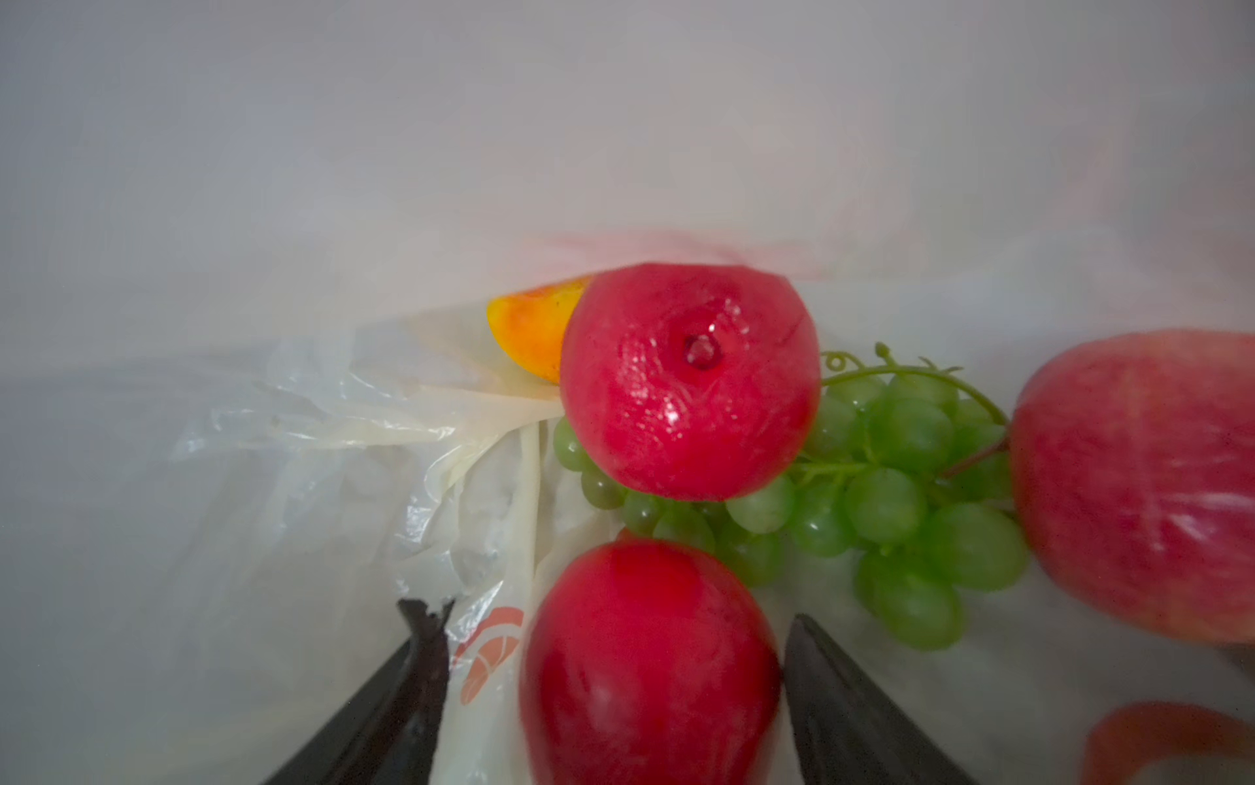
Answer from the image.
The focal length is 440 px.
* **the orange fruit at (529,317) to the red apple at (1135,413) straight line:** 14.9 cm
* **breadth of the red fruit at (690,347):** 5.1 cm
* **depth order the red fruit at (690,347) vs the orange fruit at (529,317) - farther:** the orange fruit
